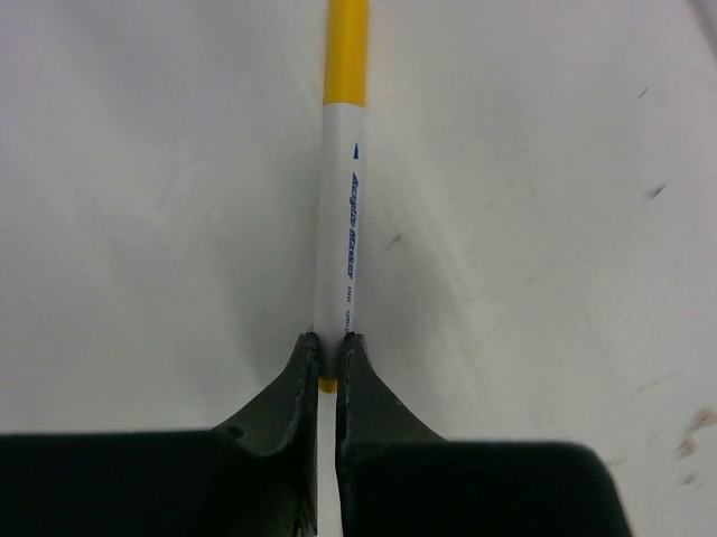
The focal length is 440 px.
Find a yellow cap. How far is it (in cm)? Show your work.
Position in the image: (347, 33)
Edges: (326, 51), (367, 53)
Size in the image = √((367 - 326)² + (53 - 51)²) = 41 px
Actual size ≈ 1.2 cm
Distance from the camera = focal length × actual size / size in the image = 440 × 1.2 / 41 = 12.9 cm
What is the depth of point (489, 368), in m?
0.159
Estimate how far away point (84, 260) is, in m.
0.143
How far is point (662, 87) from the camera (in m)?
0.143
